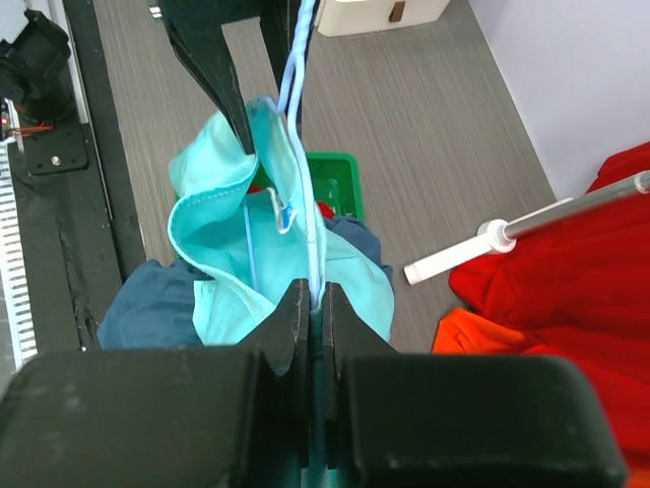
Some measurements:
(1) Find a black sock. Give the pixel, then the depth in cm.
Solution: not in the image
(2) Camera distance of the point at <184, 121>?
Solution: roughly 58.7cm
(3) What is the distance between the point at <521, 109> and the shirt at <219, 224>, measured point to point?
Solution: roughly 69.8cm
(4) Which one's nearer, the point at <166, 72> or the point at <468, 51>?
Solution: the point at <166, 72>
